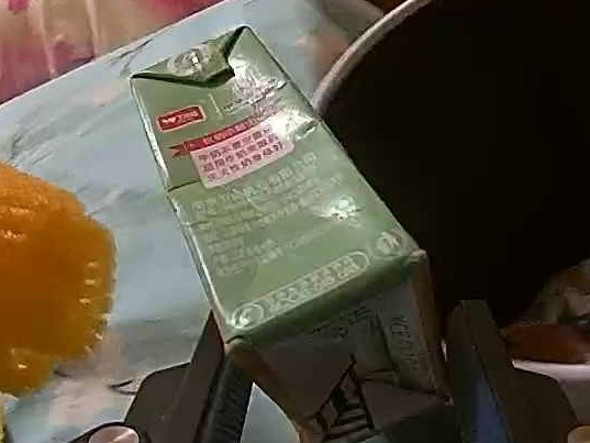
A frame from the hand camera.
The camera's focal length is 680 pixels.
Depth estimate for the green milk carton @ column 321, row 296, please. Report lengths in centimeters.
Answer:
The depth is 9.1 cm.
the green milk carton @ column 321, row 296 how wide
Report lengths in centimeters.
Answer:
2.8 cm, roughly.
